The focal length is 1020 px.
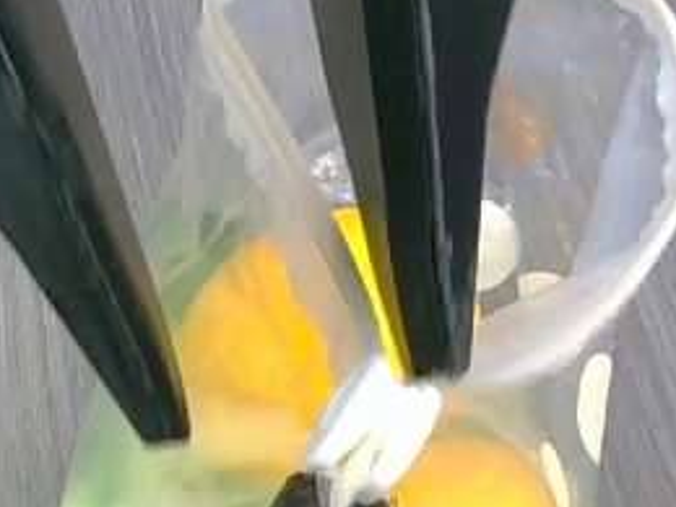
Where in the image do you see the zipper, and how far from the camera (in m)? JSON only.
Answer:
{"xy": [380, 412], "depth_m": 0.122}

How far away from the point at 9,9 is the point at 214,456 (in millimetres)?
144

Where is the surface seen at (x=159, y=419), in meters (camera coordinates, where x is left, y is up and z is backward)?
(0.021, -0.020, -0.119)

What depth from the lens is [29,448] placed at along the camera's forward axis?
0.364 metres

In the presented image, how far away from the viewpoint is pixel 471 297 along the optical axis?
0.392 feet

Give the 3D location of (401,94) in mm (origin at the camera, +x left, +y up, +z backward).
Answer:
(-6, 15, -101)

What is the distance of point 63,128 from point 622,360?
366mm

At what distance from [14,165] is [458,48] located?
0.042 m

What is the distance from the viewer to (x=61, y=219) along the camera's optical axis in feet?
0.324

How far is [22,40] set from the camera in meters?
0.089

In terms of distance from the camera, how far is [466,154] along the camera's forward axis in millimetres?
106

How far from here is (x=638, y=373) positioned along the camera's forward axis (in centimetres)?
42.5

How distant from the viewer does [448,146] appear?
4.13 inches

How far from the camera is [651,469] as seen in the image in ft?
1.325
